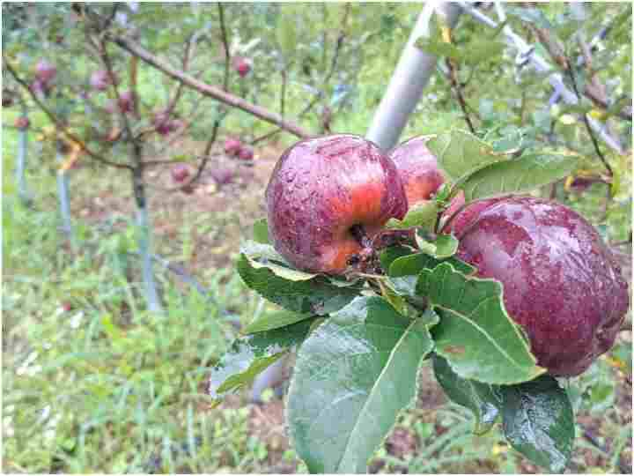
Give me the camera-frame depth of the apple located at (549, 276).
359 mm

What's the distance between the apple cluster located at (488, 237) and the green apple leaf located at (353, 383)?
95 mm

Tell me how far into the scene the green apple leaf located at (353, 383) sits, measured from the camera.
334 mm

